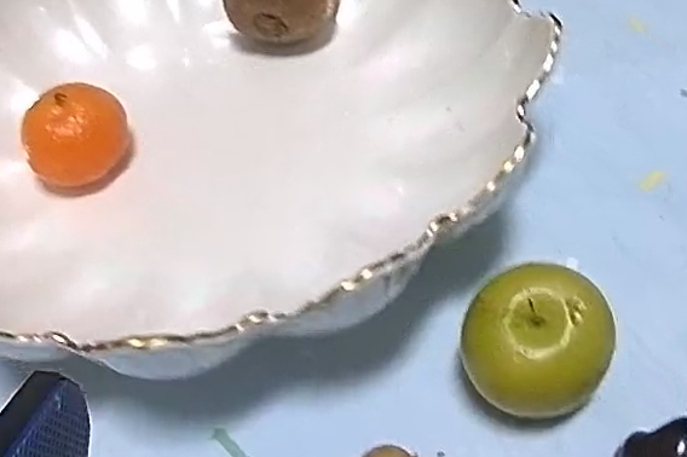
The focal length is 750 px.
Does a tool sliding straight from the green apple to the small mandarin at (75,134) move toward the image's right edge? no
Scanning the picture left to right like English text, which would you reach first, the small mandarin at (75,134) or the green apple? the small mandarin
